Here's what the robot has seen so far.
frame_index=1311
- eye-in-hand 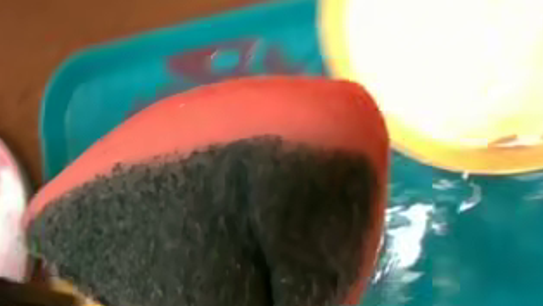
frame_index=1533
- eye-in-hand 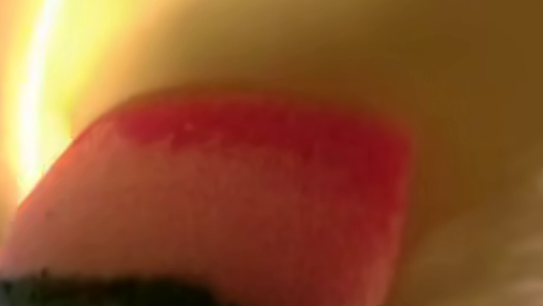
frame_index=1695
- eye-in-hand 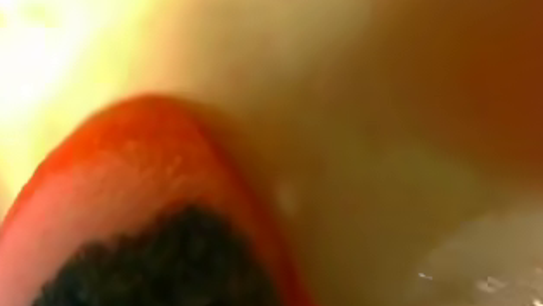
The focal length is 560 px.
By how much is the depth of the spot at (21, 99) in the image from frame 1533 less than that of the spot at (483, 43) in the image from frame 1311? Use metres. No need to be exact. 0.24 m.
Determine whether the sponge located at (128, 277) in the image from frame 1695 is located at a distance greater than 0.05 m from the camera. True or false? True.
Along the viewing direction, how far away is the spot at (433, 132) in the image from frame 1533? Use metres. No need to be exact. 0.08 m.
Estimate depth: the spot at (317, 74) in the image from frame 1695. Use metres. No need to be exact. 0.07 m.
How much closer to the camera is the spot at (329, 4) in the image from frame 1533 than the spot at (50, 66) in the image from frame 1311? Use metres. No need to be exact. 0.38 m.
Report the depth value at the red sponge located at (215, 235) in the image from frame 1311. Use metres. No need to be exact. 0.08 m.
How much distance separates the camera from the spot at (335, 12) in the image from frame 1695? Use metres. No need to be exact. 0.06 m.
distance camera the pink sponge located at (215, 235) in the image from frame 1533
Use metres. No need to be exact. 0.08 m.
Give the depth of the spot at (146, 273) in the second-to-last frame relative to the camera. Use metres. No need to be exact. 0.08 m.
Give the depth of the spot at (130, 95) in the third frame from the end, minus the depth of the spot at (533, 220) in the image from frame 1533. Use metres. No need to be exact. 0.34 m.
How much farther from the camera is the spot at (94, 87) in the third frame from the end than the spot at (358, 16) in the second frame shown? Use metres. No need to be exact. 0.36 m.
